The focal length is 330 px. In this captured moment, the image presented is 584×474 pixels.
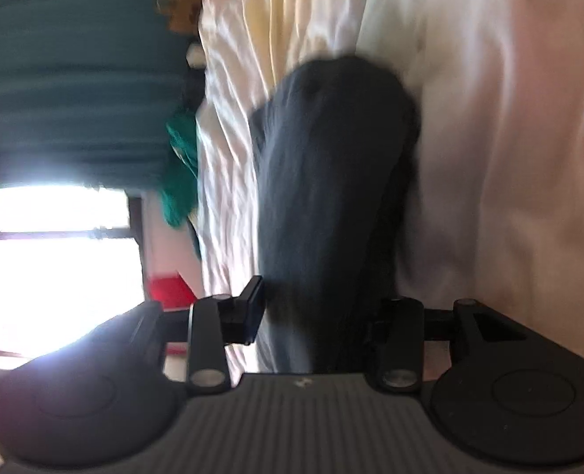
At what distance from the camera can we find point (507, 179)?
10.6cm

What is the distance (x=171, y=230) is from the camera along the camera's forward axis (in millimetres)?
1865

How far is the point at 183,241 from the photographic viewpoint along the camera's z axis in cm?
188.7

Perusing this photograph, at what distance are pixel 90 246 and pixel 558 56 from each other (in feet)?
7.35

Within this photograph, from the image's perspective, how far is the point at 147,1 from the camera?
55.60 inches

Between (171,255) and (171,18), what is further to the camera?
(171,255)

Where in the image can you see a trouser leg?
(329, 180)

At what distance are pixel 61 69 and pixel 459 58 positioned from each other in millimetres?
2012

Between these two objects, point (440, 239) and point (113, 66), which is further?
point (113, 66)

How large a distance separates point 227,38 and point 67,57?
1.58 meters

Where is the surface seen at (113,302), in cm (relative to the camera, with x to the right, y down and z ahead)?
(-118.6, 45.9, 194.9)

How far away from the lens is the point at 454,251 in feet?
0.44

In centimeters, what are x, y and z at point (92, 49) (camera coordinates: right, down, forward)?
(-113.8, -101.0, 137.4)

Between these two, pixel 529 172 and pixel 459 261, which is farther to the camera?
pixel 459 261

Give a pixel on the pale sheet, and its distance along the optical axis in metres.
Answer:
(520, 109), 0.093 metres

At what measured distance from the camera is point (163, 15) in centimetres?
147.0

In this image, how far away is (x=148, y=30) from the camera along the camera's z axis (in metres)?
1.47

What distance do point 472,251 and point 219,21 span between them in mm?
591

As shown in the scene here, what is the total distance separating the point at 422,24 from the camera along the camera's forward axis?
0.13 m
